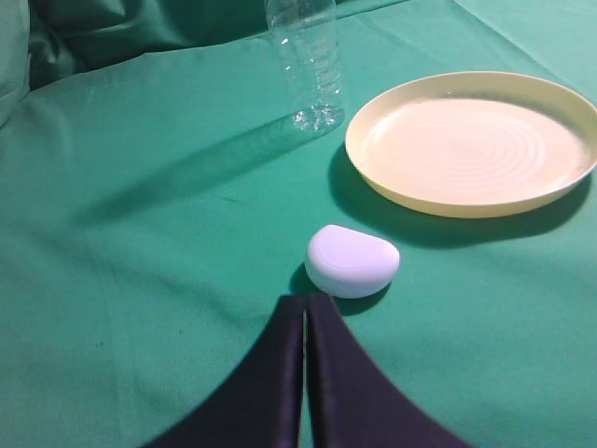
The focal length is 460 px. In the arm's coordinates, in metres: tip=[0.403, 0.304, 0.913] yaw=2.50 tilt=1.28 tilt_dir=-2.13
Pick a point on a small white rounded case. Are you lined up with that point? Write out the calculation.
Small white rounded case: at (352, 260)
Going straight down, the gripper lands: below the image
Error right in the image ≈ 0.002 m
Error up in the image ≈ 0.121 m
Image right, in the arm's axes = (cos(yaw), sin(yaw)) = (cos(2.50), sin(2.50)) = (-0.801, 0.598)
Image up, in the arm's axes = (-sin(yaw), cos(yaw)) = (-0.598, -0.801)
Move = error right × image right + error up × image up = 0.002 × (-0.801, 0.598) + 0.121 × (-0.598, -0.801) = (-0.074, -0.096) m
Target = tip + move = (0.403, 0.304) + (-0.074, -0.096) = (0.329, 0.208) m
Distance to move = √((-0.074)² + (-0.096)²) = 0.121 m
Lined up (within 0.02 m)? 0.121 ≥ 0.02, so no
